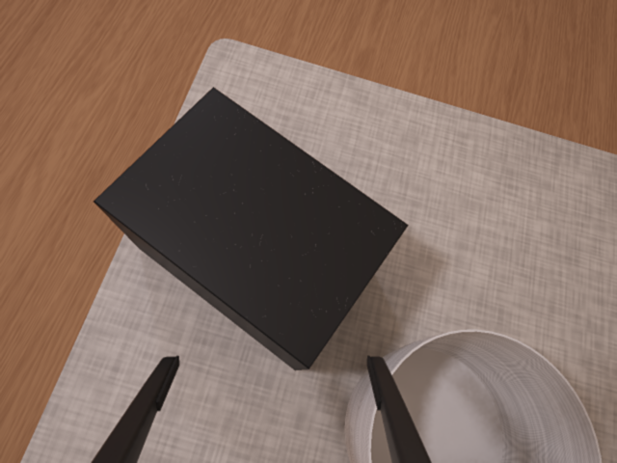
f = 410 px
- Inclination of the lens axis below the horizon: 70°
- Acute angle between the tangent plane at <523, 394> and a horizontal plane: 87°
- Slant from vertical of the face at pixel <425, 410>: 90°
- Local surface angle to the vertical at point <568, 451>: 1°
